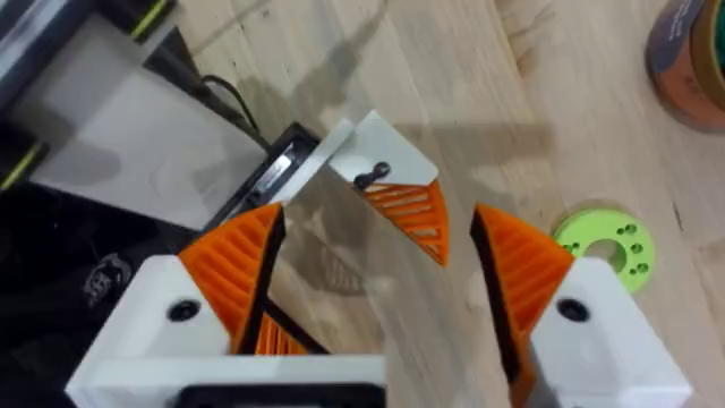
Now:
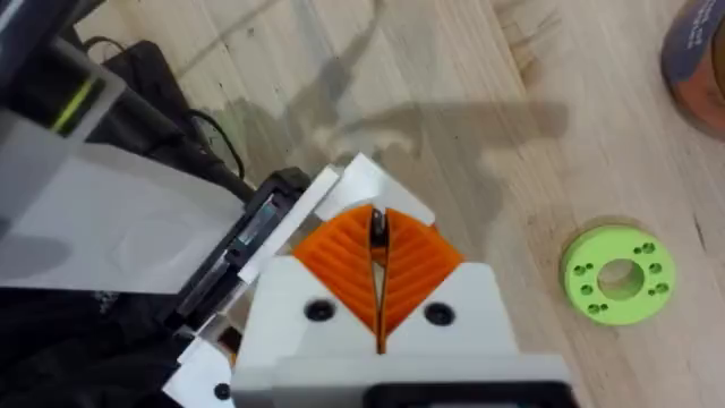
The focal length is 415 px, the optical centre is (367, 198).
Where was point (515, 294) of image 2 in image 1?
hidden
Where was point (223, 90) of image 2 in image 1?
[236, 68]
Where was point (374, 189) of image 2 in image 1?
[385, 145]
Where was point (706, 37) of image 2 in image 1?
[685, 29]
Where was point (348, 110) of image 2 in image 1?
[354, 92]
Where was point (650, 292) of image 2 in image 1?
[632, 272]
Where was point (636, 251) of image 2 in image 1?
[619, 231]
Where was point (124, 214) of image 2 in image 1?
[166, 136]
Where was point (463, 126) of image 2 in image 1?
[462, 110]
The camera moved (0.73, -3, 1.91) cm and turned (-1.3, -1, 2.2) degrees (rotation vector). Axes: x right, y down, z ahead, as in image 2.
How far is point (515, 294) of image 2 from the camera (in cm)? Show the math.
Match in image 1: hidden, so can't triangulate
Depth: about 36.2 cm
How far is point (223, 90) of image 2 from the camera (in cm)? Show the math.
Match in image 1: (236, 68)
Lens distortion: small
Corrected for the turn = (236, 68) rotated by (1.3, 1, -2.2) degrees = (238, 63)
Shift in y = 63 - 90 = -27 px
Pixels from centre = 63 - 198 = -135 px
Depth = (focal length * move down - pixels from centre * move ahead) / shift = (415 * (-3) - (-135) * 1.91) / (-27) = (-1245 - (-257.85)) / (-27) = -987.15 / (-27) = 36.6 cm
